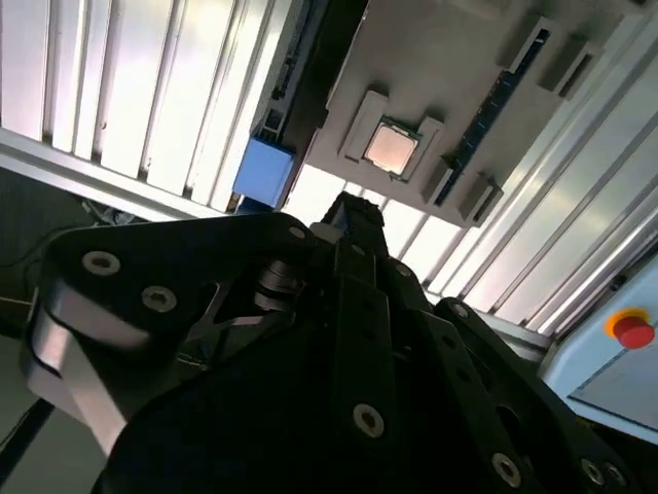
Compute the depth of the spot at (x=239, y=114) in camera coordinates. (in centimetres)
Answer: Somewhere near 32.3cm.
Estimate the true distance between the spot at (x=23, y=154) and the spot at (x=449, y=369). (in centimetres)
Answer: Somewhere around 39.8cm.
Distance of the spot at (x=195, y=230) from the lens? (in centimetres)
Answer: 9.6cm or so.
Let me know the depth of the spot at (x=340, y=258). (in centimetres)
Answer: I'd estimate 11.2cm.
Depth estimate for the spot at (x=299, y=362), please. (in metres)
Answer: Its depth is about 0.079m.
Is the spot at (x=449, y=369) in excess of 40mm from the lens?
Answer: yes
